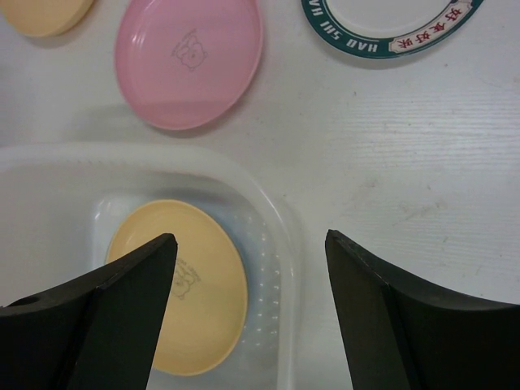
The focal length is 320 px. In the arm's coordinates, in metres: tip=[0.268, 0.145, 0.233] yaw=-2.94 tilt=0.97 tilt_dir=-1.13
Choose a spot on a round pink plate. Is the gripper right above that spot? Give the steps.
Round pink plate: at (188, 61)
Where the gripper would land: (285, 232)
Gap right in the image ~ -0.153 m
Gap up in the image ~ 0.201 m
Image right, in the arm's axes = (cos(yaw), sin(yaw)) = (cos(-2.94), sin(-2.94)) = (-0.980, -0.200)
Image up, in the arm's axes = (-sin(yaw), cos(yaw)) = (0.200, -0.980)
Move = gap right * image right + gap up * image up = -0.153 * (-0.980, -0.200) + 0.201 * (0.200, -0.980) = (0.190, -0.166) m
Target = tip + move = (0.268, 0.145) + (0.190, -0.166) = (0.458, -0.021) m
Length of the move = sqrt(0.190**2 + (-0.166)**2) = 0.252 m
Lined up (within 0.02 m)? 0.252 >= 0.02, so no
